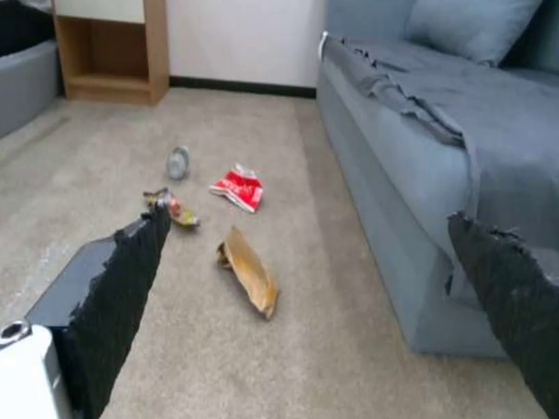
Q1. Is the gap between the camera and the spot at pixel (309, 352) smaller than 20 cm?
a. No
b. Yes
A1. a. No

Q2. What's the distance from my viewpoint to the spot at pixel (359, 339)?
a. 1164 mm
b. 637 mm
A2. b. 637 mm

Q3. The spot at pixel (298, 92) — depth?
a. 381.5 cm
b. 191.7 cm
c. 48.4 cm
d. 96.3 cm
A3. b. 191.7 cm

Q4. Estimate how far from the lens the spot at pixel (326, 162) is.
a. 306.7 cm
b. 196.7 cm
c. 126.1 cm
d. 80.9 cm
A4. c. 126.1 cm

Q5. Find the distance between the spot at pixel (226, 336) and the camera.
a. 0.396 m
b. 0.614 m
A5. b. 0.614 m

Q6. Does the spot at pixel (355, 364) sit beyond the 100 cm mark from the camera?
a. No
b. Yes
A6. a. No

